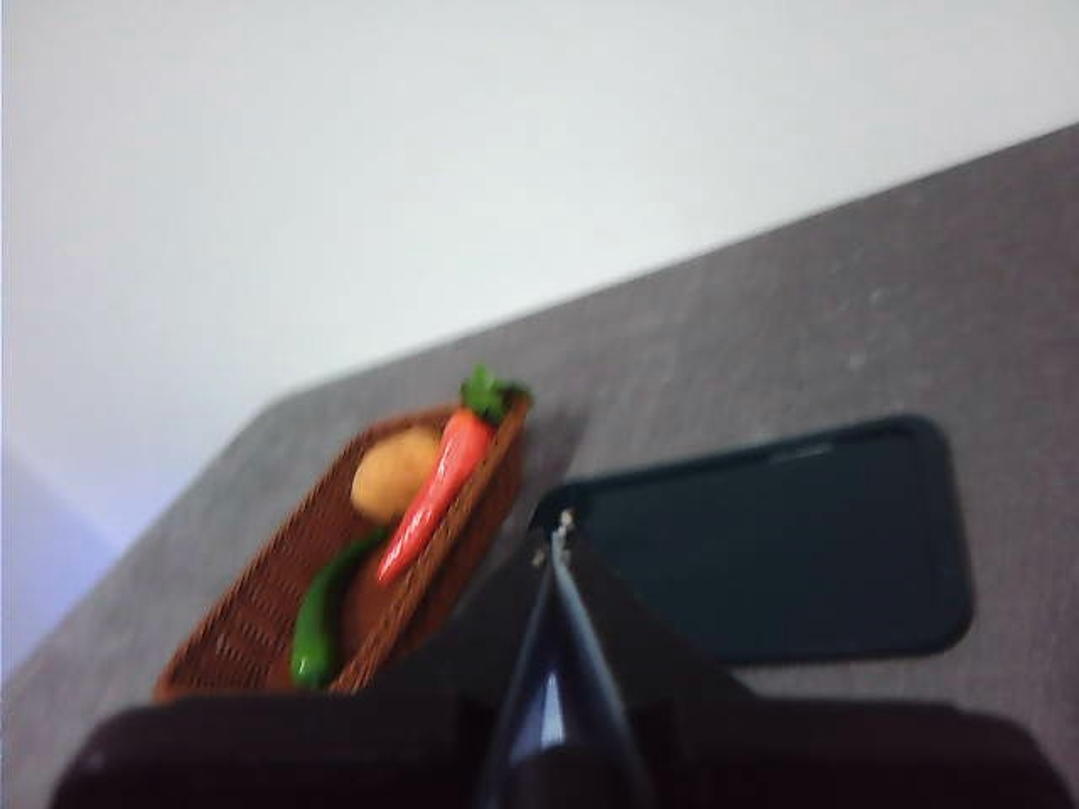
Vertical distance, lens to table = 31 cm
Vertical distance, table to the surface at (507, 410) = 6 cm
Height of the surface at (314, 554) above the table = 4 cm
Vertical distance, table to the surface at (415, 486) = 5 cm
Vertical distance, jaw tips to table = 24 cm
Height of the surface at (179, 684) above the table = 5 cm
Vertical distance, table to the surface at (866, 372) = 0 cm
